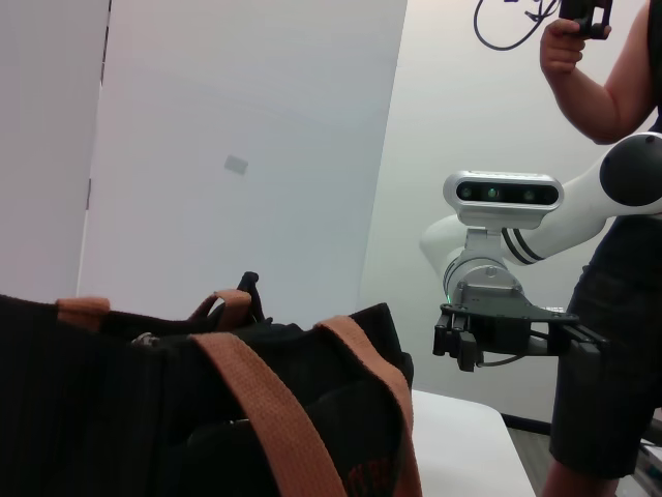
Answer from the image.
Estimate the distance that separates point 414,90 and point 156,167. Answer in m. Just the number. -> 1.67
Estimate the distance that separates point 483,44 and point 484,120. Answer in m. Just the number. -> 0.28
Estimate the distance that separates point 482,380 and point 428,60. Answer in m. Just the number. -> 1.32
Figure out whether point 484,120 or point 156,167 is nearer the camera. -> point 156,167
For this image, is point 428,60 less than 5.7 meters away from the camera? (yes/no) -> yes
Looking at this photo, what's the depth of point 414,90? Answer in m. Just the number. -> 2.40
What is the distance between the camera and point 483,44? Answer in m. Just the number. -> 2.39
